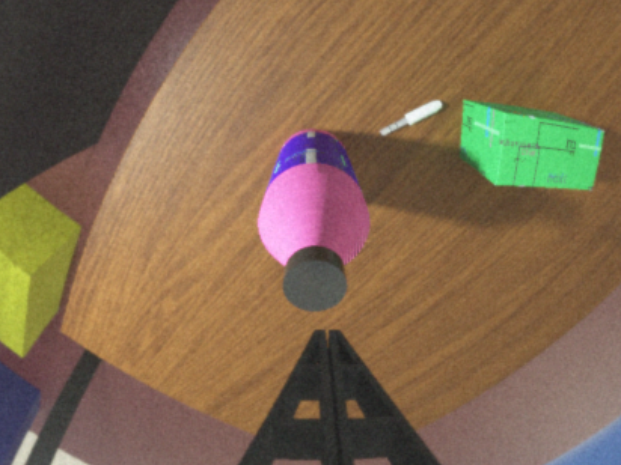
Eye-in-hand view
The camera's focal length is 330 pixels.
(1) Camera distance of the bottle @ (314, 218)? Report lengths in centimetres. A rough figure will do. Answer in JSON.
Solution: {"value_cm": 17}
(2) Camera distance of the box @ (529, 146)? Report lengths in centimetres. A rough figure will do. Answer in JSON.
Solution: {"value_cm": 23}
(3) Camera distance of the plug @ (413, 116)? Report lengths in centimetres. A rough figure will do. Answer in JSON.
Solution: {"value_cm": 30}
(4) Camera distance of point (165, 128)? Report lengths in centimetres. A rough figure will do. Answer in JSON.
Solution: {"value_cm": 31}
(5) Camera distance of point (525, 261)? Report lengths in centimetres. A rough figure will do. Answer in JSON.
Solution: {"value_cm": 38}
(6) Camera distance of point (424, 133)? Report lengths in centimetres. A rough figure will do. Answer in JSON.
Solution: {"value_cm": 31}
